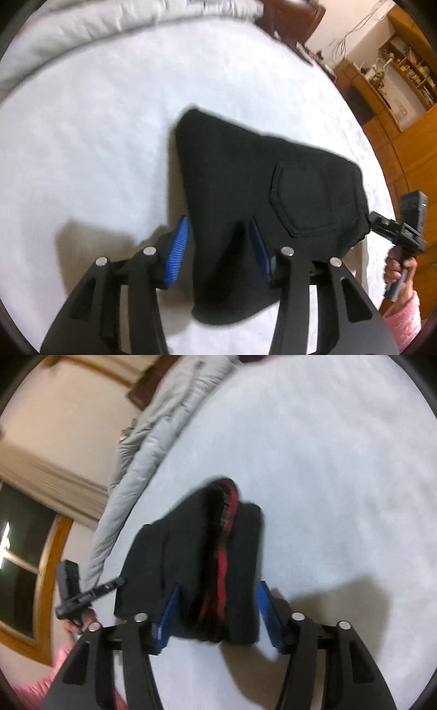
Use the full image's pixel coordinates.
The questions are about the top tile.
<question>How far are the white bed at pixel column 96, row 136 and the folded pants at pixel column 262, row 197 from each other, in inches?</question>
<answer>They're about 7.0in apart.</answer>
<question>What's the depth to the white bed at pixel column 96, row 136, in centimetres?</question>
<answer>I'd estimate 13.3cm.</answer>
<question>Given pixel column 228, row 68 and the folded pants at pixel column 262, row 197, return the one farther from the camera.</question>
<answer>Pixel column 228, row 68 is farther.</answer>
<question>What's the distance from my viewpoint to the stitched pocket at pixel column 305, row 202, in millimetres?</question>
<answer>About 177mm.</answer>
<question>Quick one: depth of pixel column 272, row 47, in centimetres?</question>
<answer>Pixel column 272, row 47 sits about 58.2cm away.</answer>
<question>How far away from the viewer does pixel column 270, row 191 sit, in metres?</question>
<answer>It's 0.163m away.</answer>
